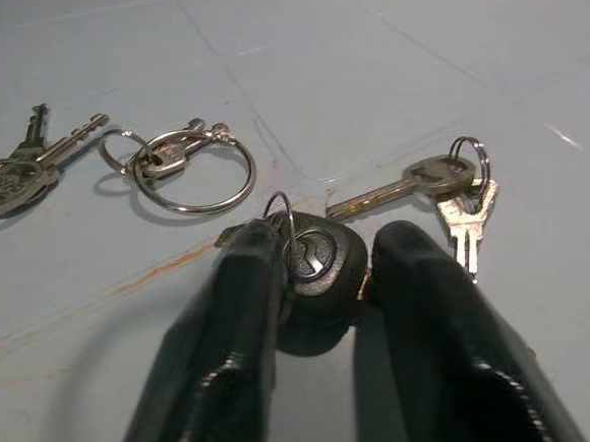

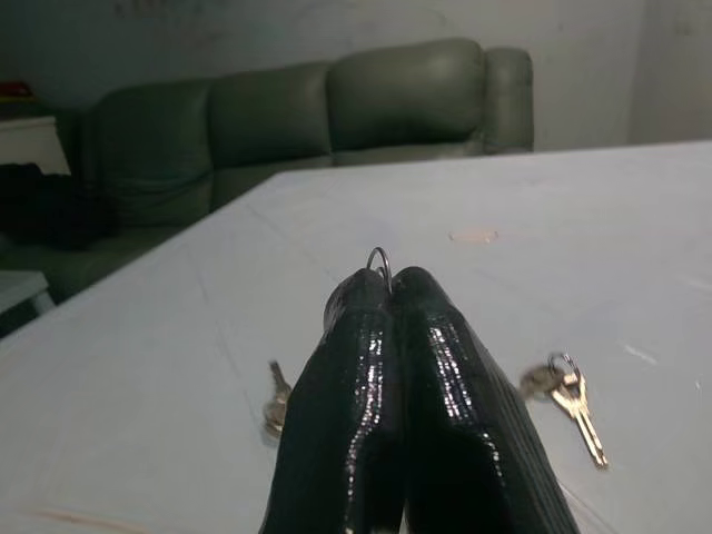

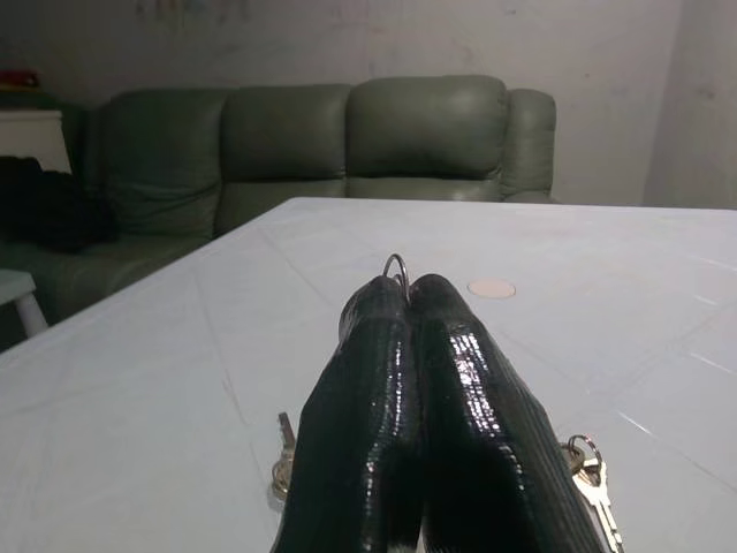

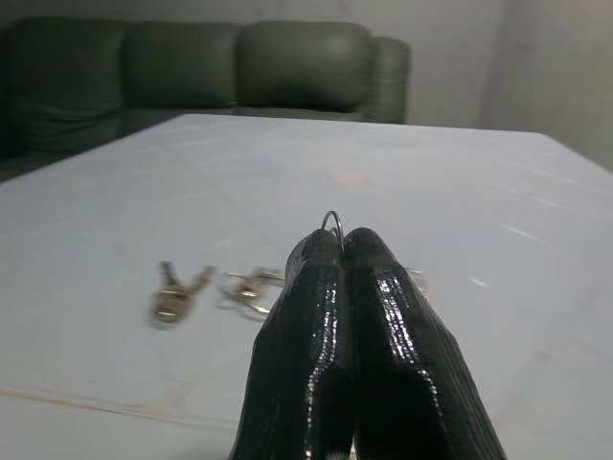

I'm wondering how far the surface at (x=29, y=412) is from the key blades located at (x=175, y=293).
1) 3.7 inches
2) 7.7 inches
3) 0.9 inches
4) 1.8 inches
1) 3.7 inches
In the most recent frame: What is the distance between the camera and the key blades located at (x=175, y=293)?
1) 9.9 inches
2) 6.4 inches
1) 9.9 inches
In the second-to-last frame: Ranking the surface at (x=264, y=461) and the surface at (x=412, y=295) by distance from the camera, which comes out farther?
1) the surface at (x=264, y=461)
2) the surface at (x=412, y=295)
1) the surface at (x=264, y=461)
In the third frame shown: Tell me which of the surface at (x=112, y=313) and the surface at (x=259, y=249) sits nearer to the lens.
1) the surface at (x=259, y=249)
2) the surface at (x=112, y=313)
2) the surface at (x=112, y=313)
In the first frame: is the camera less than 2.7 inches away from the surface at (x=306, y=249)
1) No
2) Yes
1) No
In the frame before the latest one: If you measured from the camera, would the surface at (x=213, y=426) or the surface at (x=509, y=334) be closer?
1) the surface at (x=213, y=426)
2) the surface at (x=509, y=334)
1) the surface at (x=213, y=426)
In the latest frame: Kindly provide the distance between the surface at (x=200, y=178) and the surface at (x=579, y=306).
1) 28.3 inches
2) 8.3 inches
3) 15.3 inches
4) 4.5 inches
3) 15.3 inches
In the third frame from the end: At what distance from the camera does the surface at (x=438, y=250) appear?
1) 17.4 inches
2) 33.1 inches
1) 17.4 inches
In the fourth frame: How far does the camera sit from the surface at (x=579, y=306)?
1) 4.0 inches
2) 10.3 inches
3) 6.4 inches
2) 10.3 inches
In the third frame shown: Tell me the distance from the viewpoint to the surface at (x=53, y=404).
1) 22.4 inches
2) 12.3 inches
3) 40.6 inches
2) 12.3 inches
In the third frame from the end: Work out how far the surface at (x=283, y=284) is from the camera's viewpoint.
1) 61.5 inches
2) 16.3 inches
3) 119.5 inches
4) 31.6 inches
2) 16.3 inches
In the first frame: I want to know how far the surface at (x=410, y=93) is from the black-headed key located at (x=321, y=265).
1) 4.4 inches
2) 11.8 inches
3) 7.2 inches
1) 4.4 inches
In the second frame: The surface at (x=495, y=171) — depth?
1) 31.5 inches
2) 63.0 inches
1) 31.5 inches
